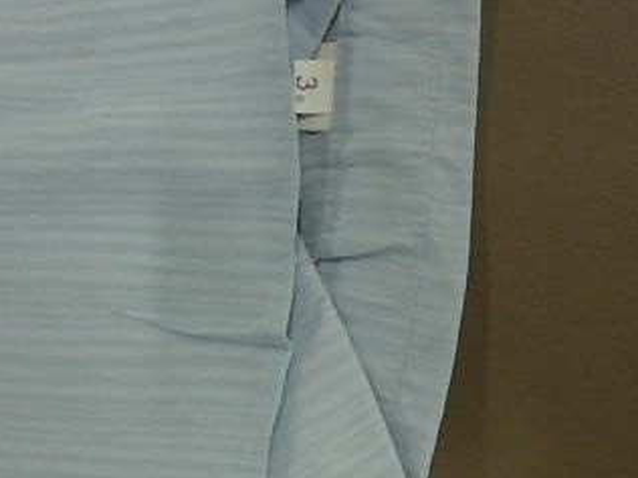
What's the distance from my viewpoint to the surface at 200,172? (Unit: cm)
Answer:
Roughly 27.6 cm.
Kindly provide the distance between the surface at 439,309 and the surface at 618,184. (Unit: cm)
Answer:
The distance is about 5.9 cm.
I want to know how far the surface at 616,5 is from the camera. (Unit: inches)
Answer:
It's about 9.7 in away.
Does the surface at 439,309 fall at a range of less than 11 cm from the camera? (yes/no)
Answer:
No.
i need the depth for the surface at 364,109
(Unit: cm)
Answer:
Estimated at 26.4 cm.
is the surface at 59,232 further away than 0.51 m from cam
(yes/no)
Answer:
No.
